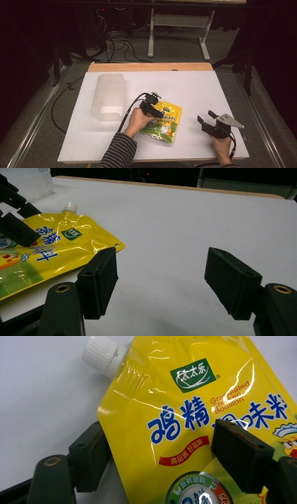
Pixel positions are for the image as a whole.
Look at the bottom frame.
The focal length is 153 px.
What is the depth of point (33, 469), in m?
0.094
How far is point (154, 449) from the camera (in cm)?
9.6
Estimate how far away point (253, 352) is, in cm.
12.5
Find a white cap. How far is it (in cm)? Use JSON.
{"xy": [101, 353], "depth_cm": 9.1}
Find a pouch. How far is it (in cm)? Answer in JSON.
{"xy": [181, 406], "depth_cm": 10.7}
